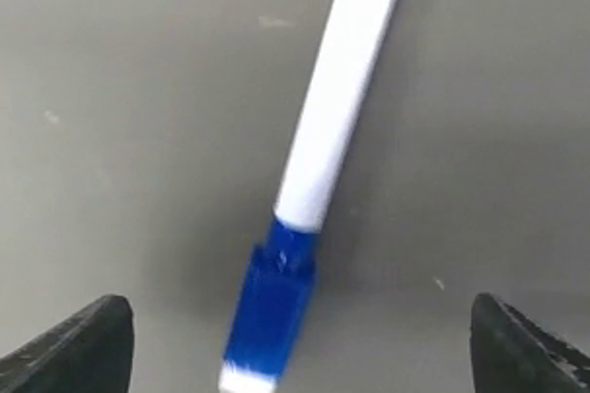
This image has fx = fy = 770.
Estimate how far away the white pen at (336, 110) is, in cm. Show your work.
Actual span ~ 1.0 cm
Edges: (304, 100), (358, 117)
Span in the image = sqrt((358 - 304)**2 + (117 - 100)**2) = 57 px
Depth = focal length * actual span / span in the image = 770 * 1.0 / 57 = 13.5 cm
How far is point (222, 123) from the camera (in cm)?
14.4
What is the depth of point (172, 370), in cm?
16.7
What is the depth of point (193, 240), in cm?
15.4
